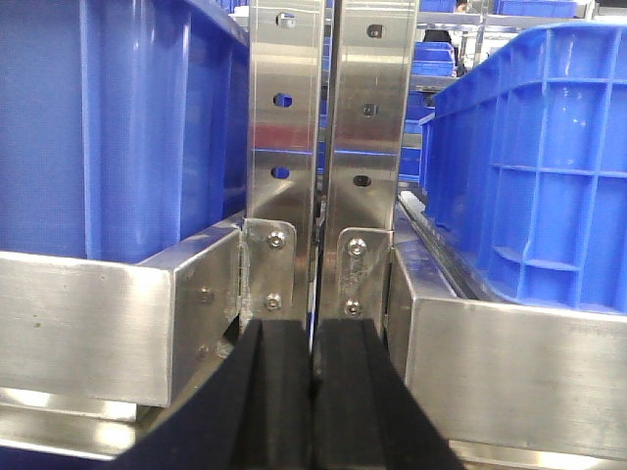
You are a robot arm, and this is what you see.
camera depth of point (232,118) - 41.1 cm.
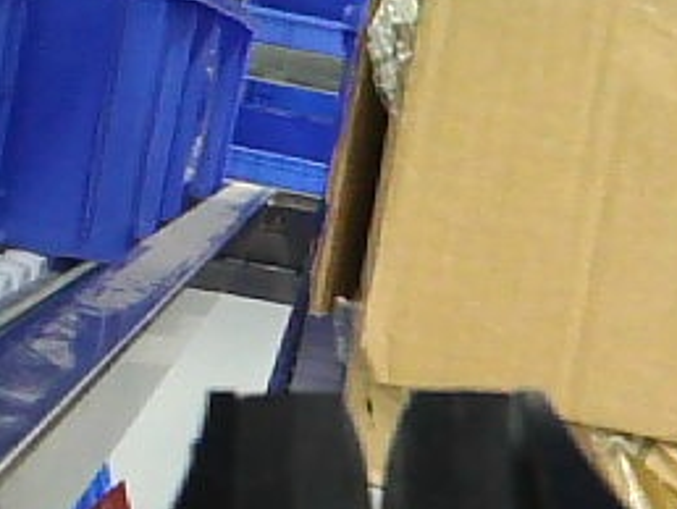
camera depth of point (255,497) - 9.8 cm.
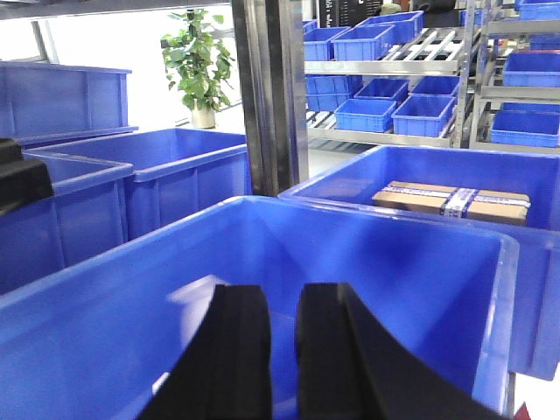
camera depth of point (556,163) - 79.5 cm.
